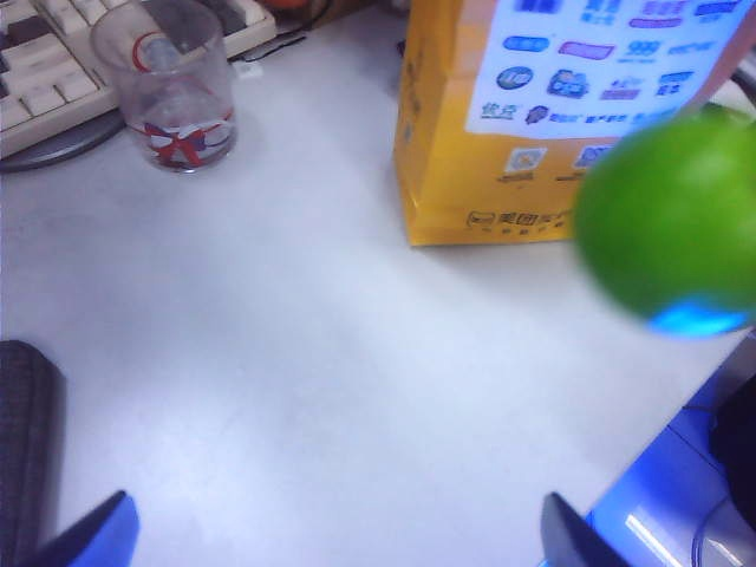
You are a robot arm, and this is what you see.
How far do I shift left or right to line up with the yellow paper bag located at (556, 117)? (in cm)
Right by 9.2 cm.
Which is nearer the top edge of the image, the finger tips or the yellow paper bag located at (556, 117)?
The yellow paper bag located at (556, 117).
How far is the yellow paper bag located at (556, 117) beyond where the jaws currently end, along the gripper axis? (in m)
Approximately 0.215 m.
